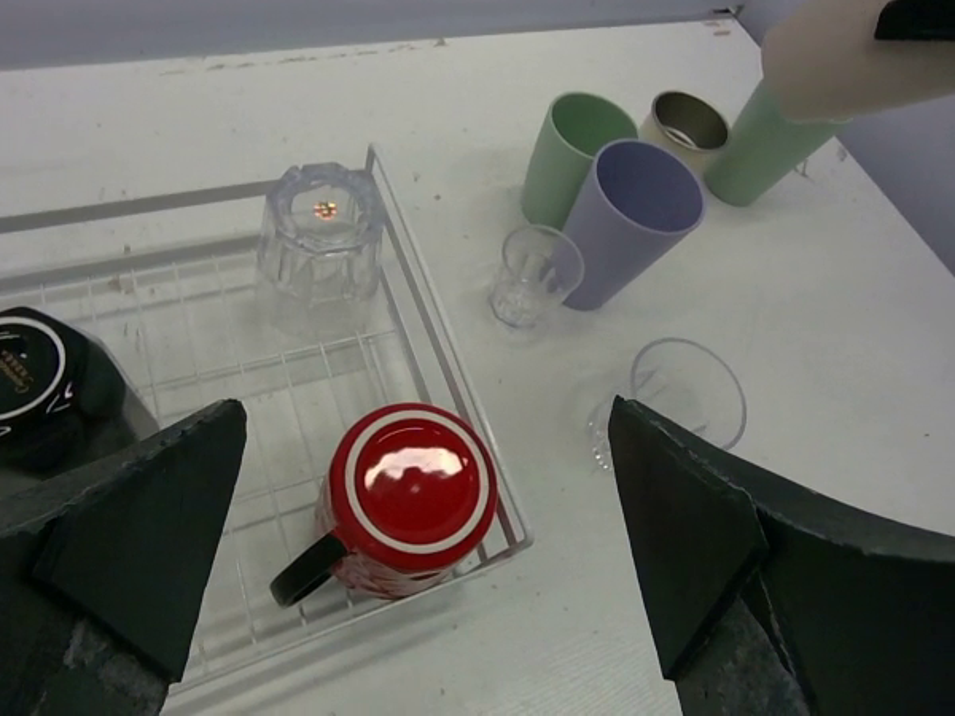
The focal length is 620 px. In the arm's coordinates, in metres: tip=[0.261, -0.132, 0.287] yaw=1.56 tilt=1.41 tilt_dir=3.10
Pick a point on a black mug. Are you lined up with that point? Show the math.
Black mug: at (8, 384)
Spot straight below the gripper: (341, 617)
Error right in the picture ≈ -0.149 m
Error up in the picture ≈ 0.058 m
Picture right, in the arm's axes = (cos(yaw), sin(yaw)) = (cos(1.56), sin(1.56)) = (0.011, 1.000)
Picture up, in the arm's axes = (-sin(yaw), cos(yaw)) = (-1.000, 0.011)
Move = error right × picture right + error up × picture up = -0.149 × (0.011, 1.000) + 0.058 × (-1.000, 0.011) = (-0.060, -0.148) m
New position = tip + move = (0.261, -0.132) + (-0.060, -0.148) = (0.201, -0.280) m
Distance to move = √((-0.060)² + (-0.148)²) = 0.160 m
Lined up (within 0.02 m)? 0.160 ≥ 0.02, so no
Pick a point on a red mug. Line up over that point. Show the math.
Red mug: at (411, 486)
Spot straight below the gripper: (341, 617)
Error right in the picture ≈ 0.020 m
Error up in the picture ≈ 0.039 m
Picture right, in the arm's axes = (cos(yaw), sin(yaw)) = (cos(1.56), sin(1.56)) = (0.011, 1.000)
Picture up, in the arm's axes = (-sin(yaw), cos(yaw)) = (-1.000, 0.011)
Move = error right × picture right + error up × picture up = 0.020 × (0.011, 1.000) + 0.039 × (-1.000, 0.011) = (-0.039, 0.020) m
New position = tip + move = (0.261, -0.132) + (-0.039, 0.020) = (0.222, -0.112) m
Distance to move = √((-0.039)² + 0.020²) = 0.044 m
Already lined up (within 0.02 m)? 0.044 ≥ 0.02, so no
